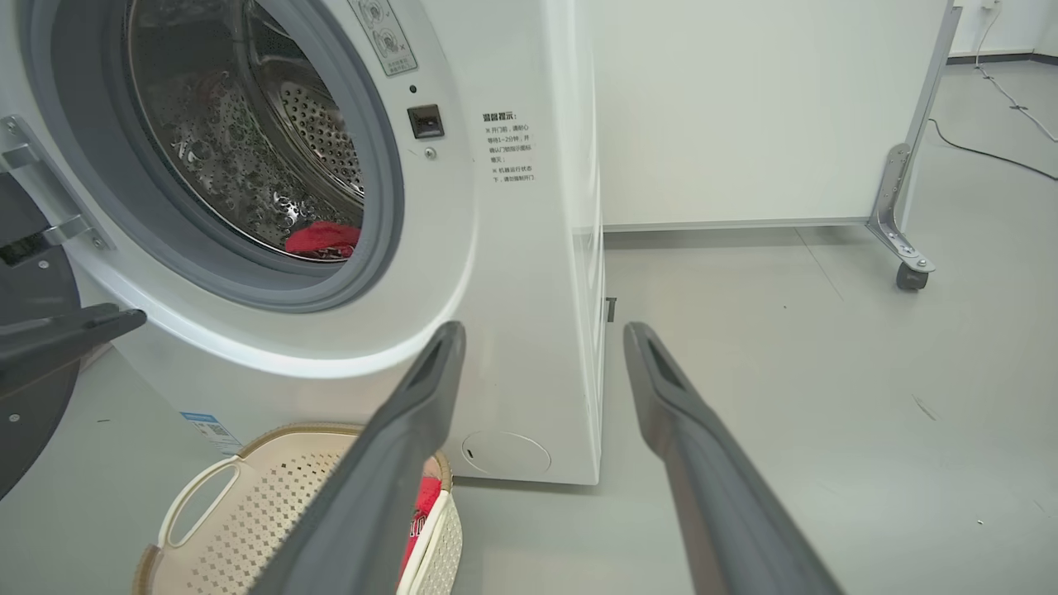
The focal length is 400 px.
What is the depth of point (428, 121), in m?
0.27
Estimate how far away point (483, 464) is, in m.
0.49
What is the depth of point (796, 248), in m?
0.88
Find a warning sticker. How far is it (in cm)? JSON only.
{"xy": [203, 422], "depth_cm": 54.1}
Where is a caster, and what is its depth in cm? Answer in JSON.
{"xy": [912, 279], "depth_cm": 69.6}
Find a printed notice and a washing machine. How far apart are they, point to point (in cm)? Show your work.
Printed notice: pixel (508, 135), depth ≈ 25.0 cm
Washing machine: pixel (200, 166), depth ≈ 45.6 cm
Offset across the image ≈ 37.2 cm
Depth offset = 45.6 − 25.0 = 20.6 cm
Straight-line distance = √(offset across the image² + depth offset²) = √(37.2² + 20.6²) = 42.5 cm
